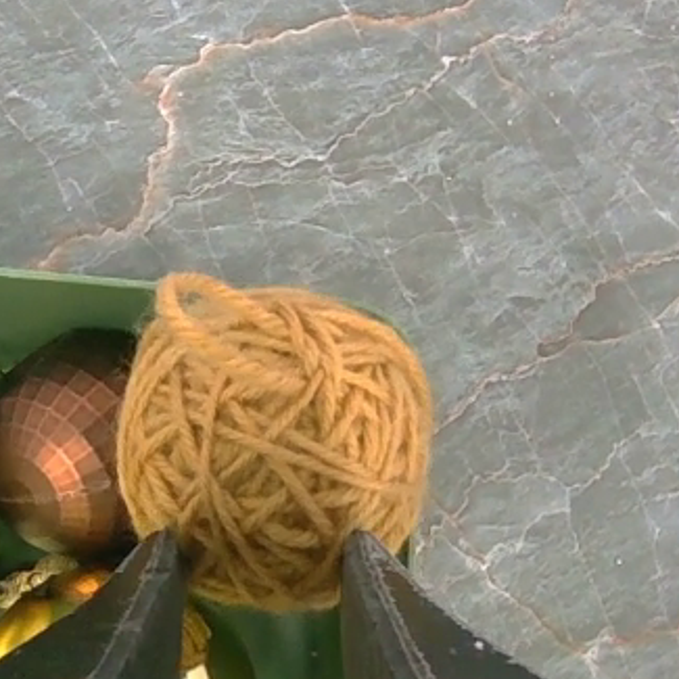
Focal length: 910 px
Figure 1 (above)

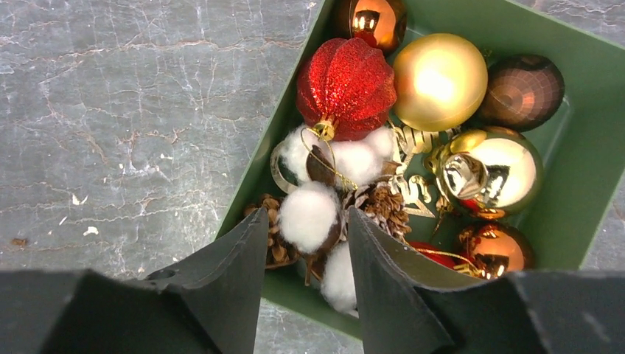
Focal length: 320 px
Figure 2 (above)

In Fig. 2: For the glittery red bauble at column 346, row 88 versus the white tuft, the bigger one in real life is the glittery red bauble.
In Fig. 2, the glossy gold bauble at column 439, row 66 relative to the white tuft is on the right.
